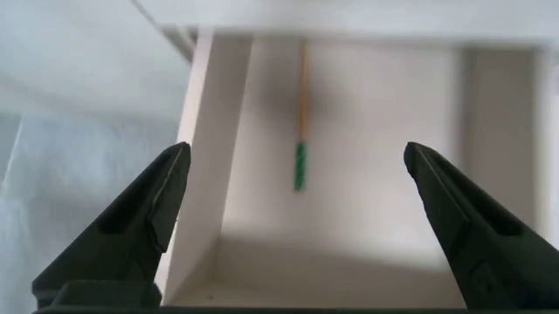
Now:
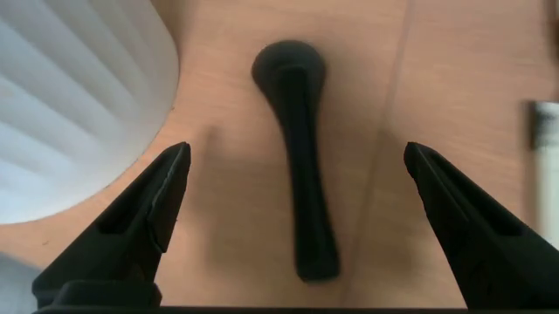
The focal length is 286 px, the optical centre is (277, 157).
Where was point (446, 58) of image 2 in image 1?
out of view
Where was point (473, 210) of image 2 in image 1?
on the gripper
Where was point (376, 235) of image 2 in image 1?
out of view
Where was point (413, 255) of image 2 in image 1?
out of view
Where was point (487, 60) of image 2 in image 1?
out of view
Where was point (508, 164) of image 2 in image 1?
out of view
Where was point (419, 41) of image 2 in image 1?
out of view
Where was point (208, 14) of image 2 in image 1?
out of view
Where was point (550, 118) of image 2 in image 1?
out of view
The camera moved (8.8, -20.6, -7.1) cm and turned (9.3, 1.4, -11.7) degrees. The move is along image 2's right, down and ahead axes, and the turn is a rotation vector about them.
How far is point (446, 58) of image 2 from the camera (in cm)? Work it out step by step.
Same point in image 1: out of view, so can't triangulate
Estimated depth ≈ 20.0 cm
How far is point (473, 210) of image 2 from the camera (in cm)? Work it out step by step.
Same point in image 1: it moves with the camera, so can't triangulate
Estimated depth ≈ 8.6 cm
